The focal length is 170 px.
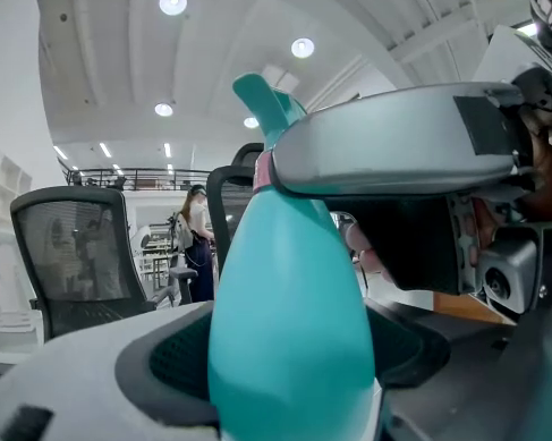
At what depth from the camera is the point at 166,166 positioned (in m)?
5.265

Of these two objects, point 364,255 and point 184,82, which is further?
point 184,82

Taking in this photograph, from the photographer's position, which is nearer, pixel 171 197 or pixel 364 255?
pixel 364 255

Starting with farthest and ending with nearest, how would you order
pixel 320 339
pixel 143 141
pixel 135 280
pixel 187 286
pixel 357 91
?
pixel 143 141
pixel 357 91
pixel 187 286
pixel 135 280
pixel 320 339

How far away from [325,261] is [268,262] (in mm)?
26

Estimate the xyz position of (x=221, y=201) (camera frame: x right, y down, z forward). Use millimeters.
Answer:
(-161, -57, 493)

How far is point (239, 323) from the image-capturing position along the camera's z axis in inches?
2.62

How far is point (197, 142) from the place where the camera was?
5.240 meters

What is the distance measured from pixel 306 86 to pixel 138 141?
5.399m

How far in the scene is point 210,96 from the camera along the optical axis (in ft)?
13.814

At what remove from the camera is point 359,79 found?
127.83 inches

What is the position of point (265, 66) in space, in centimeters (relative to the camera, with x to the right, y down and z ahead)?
(-33.9, -406.6, 359.4)

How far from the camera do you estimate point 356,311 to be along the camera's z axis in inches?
2.62

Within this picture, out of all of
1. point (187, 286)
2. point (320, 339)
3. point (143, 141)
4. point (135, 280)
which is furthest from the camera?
point (143, 141)

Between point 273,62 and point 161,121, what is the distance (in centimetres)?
367.0

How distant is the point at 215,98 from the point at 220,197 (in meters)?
5.434

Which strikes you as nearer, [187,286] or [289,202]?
[289,202]

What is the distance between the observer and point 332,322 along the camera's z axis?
60mm

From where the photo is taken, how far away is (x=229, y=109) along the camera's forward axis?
15.492ft

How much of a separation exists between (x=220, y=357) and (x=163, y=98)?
6.051 meters

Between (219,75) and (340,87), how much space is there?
332.2cm

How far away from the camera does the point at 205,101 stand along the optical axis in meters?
4.300

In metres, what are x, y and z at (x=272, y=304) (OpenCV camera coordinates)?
(-0.002, 0.033, 0.064)
